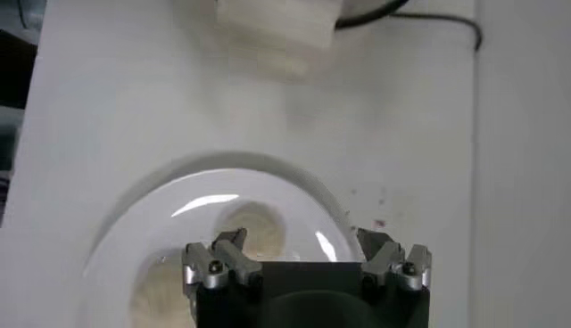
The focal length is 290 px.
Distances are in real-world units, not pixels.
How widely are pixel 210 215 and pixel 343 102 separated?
225 millimetres

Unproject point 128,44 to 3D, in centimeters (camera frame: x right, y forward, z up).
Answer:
(-19.4, 35.0, 14.6)

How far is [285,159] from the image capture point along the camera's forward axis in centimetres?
37.3

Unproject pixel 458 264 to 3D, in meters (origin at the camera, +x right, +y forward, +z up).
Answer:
(0.236, 0.404, -0.138)

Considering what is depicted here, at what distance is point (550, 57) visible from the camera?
0.360 metres

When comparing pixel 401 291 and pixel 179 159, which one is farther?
pixel 179 159

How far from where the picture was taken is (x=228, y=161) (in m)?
0.360

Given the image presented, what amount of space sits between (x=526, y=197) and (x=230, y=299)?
0.402m

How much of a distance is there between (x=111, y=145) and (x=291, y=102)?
0.222 m

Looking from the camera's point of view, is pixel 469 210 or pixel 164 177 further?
pixel 469 210

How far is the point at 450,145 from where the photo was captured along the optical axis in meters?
0.418

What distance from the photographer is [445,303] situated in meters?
0.395

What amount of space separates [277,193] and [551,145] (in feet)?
1.092

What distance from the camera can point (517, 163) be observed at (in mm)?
382

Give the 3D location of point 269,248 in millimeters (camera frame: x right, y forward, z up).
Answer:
(-23, 355, -101)

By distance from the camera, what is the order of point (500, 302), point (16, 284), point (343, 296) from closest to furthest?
1. point (343, 296)
2. point (16, 284)
3. point (500, 302)

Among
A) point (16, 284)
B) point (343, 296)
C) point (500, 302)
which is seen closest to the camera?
point (343, 296)

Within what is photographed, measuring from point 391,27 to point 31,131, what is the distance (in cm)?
47.2

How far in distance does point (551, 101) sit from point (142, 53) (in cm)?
50.1

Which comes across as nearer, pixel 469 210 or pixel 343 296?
pixel 343 296

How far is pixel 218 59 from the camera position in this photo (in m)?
0.369

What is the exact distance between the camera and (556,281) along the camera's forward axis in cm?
32.3

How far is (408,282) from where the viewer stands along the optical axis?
0.145m
